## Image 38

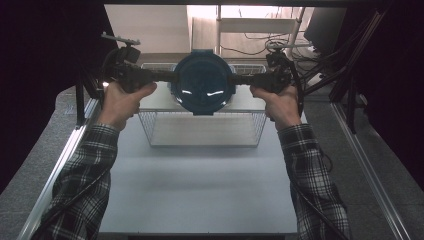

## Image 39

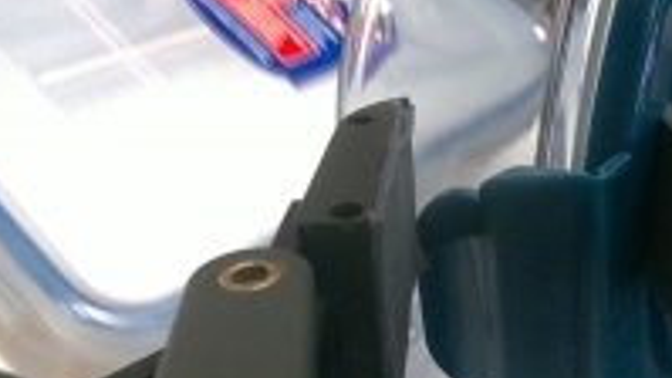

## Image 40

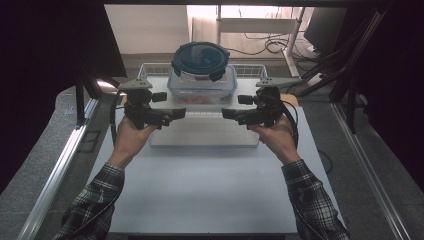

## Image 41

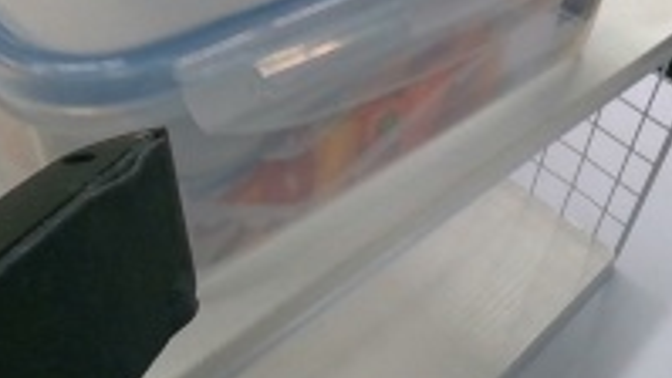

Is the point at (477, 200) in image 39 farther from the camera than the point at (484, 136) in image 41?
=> No
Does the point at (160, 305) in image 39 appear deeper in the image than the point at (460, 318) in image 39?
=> Yes
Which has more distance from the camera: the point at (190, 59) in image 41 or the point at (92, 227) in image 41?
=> The point at (190, 59) in image 41
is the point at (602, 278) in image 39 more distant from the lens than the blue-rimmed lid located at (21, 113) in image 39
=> No
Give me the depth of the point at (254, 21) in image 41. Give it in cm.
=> 13.6 centimetres
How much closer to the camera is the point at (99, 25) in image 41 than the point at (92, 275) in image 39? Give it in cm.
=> 2.3 centimetres
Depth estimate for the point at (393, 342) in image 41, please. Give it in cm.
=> 38.4 centimetres
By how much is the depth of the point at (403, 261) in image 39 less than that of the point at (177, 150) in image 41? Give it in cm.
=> 4.0 centimetres
